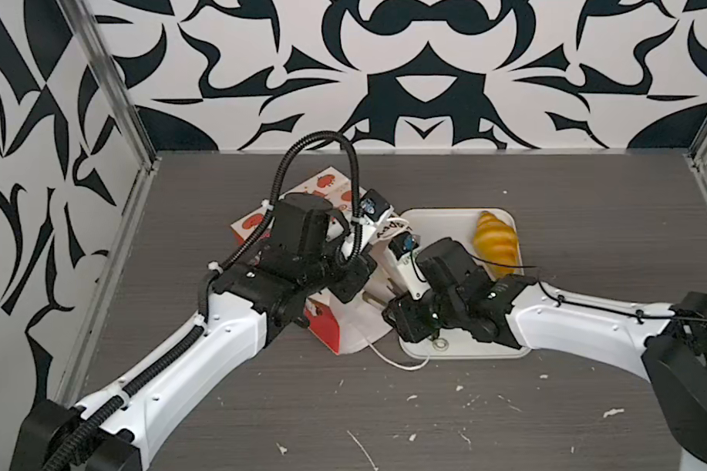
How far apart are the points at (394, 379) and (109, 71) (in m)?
0.77
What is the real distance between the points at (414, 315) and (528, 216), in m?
0.40
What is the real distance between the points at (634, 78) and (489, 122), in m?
0.29
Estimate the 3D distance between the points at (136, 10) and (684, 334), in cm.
99.9
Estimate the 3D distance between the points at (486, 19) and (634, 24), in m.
0.26
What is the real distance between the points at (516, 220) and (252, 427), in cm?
58.1
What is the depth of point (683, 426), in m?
0.51
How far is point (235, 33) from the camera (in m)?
1.06
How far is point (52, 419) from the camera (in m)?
0.43
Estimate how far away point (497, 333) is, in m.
0.67
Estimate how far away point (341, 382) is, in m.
0.92
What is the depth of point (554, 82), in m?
1.17
